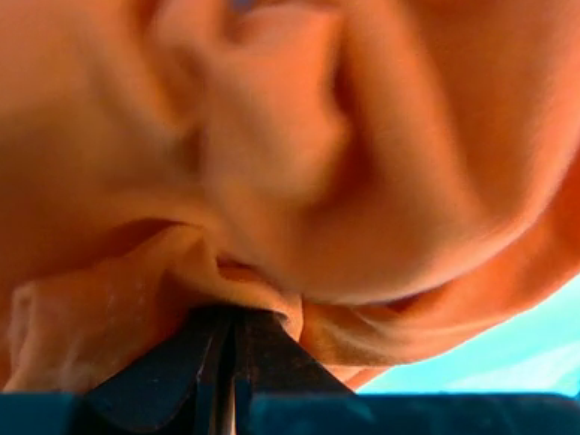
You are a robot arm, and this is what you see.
Does this frame include the shirt? (yes/no)
Answer: Yes
Under 10 cm from the camera, the point at column 531, row 338? (yes/no)
Answer: No
How far is it from the point at column 248, row 250 over to the point at column 192, row 84, in centimetres?
Answer: 3.9 cm
